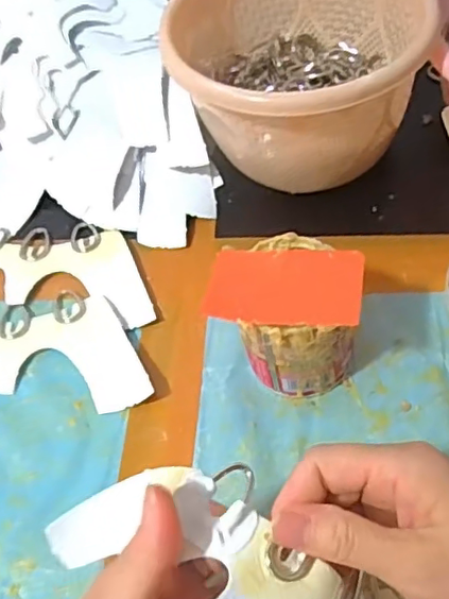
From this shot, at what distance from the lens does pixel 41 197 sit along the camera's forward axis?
1.611ft

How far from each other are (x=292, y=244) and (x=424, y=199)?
0.181 m

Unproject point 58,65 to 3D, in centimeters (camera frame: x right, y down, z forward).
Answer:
(-11.7, -16.7, 50.1)

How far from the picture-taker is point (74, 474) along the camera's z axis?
0.356 metres

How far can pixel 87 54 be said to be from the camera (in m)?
0.498

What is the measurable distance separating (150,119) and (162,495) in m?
0.318

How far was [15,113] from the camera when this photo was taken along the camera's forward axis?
50.8 cm

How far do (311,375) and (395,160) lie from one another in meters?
0.237

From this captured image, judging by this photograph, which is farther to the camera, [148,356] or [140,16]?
[140,16]

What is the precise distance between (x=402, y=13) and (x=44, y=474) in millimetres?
394

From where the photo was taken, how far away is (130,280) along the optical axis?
1.424 ft

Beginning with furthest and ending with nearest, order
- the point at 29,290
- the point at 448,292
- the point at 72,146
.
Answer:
1. the point at 72,146
2. the point at 29,290
3. the point at 448,292

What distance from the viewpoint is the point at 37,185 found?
49.3 cm

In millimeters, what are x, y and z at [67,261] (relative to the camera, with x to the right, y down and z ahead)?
(-108, -23, 457)

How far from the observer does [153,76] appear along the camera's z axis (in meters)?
0.471

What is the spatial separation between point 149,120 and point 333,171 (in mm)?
138

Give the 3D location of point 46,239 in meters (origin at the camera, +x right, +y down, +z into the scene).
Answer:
(-0.126, -0.040, 0.477)

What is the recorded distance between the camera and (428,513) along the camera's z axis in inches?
8.64

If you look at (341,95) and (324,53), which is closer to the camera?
(341,95)

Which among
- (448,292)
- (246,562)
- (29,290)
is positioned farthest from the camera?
(29,290)

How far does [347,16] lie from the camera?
48.7 cm

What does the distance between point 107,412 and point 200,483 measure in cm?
15.0

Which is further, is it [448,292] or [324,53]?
[324,53]
